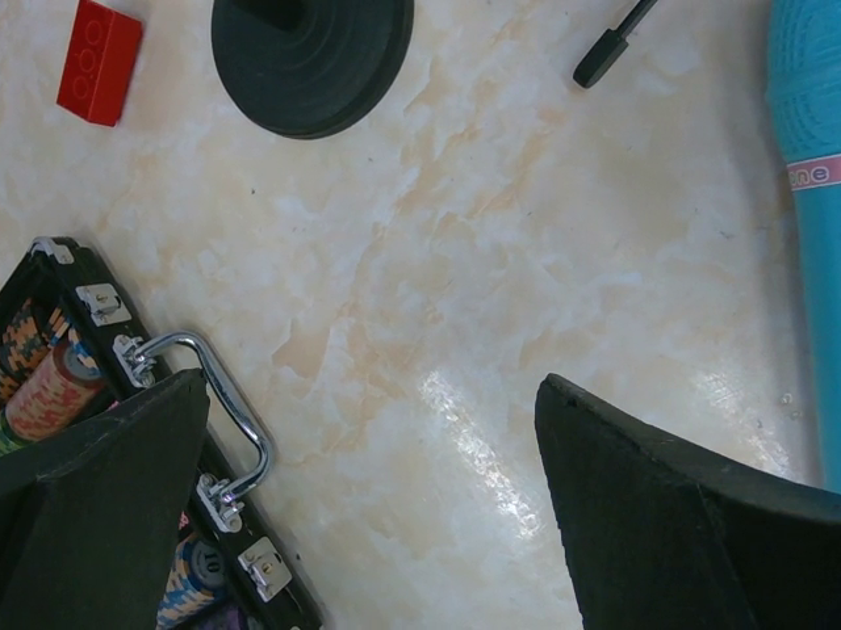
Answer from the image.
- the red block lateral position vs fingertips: left: 0.147 metres
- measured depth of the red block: 0.320 metres
